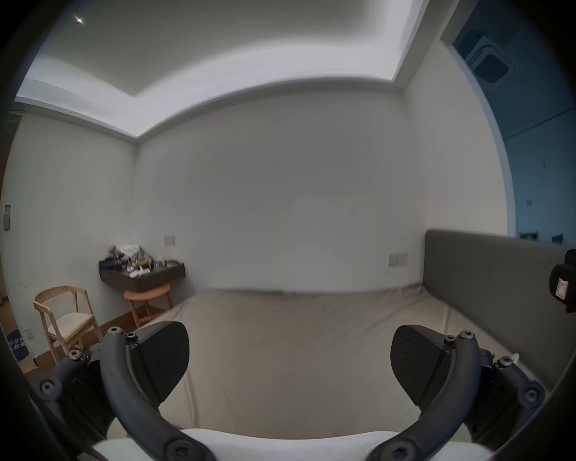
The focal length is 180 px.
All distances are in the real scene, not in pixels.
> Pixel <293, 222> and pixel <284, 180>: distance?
35.6 cm
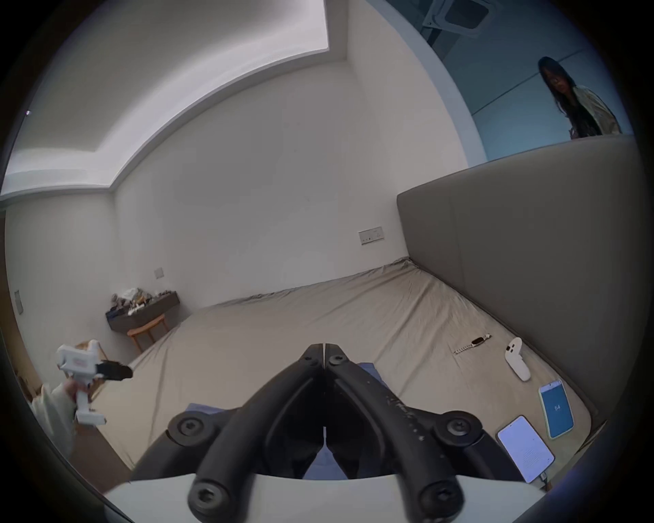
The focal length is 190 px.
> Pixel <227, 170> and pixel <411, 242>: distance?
153.3 cm
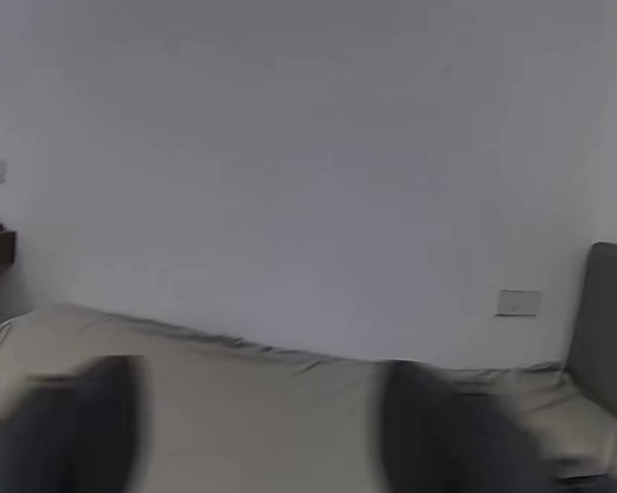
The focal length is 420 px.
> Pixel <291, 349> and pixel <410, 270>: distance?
50.2 cm
